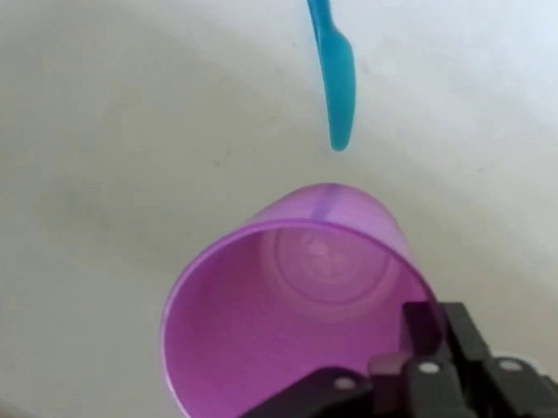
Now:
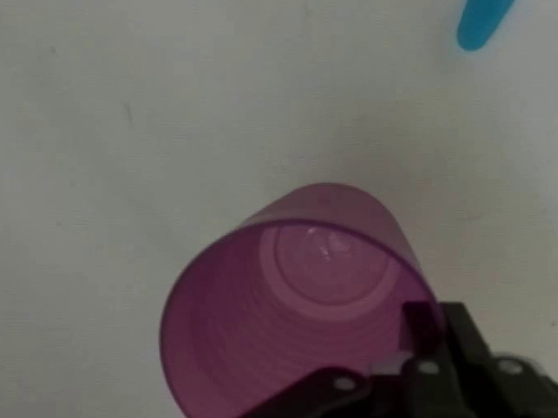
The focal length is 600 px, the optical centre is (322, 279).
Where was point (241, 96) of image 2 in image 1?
[239, 212]
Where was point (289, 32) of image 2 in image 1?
[250, 175]
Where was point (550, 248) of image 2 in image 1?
[427, 227]
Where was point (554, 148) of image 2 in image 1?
[406, 180]
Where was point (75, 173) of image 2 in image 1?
[172, 276]
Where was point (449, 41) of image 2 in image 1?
[330, 150]
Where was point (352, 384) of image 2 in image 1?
on the gripper
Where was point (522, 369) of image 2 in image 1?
on the gripper
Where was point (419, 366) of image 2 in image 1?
on the gripper
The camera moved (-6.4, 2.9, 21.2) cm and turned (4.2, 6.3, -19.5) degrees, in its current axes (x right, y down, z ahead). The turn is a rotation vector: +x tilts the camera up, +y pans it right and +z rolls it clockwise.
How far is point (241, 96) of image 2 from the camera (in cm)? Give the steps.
Same point in image 1: (239, 212)
Lens distortion: small
Corrected for the turn = (239, 212) rotated by (-4.2, -6.3, 19.5) degrees = (193, 219)
Parallax in y = 219 - 96 = 123 px
Pixels from centre = 219 - 279 = -60 px
Depth = (focal length * move down - pixels from centre * move ahead) / parallax = (600 * 2.9 - (-60) * 21.2) / 123 = (1740 - (-1272)) / 123 = 3012 / 123 = 24.5 cm
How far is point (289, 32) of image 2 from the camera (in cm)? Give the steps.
Same point in image 1: (250, 175)
Lens distortion: small
Corrected for the turn = (250, 175) rotated by (-4.2, -6.3, 19.5) degrees = (216, 188)
Parallax in y = 188 - 32 = 156 px
Pixels from centre = 188 - 279 = -91 px
Depth = (focal length * move down - pixels from centre * move ahead) / parallax = (600 * 2.9 - (-91) * 21.2) / 156 = (1740 - (-1929.2)) / 156 = 3669.2 / 156 = 23.5 cm
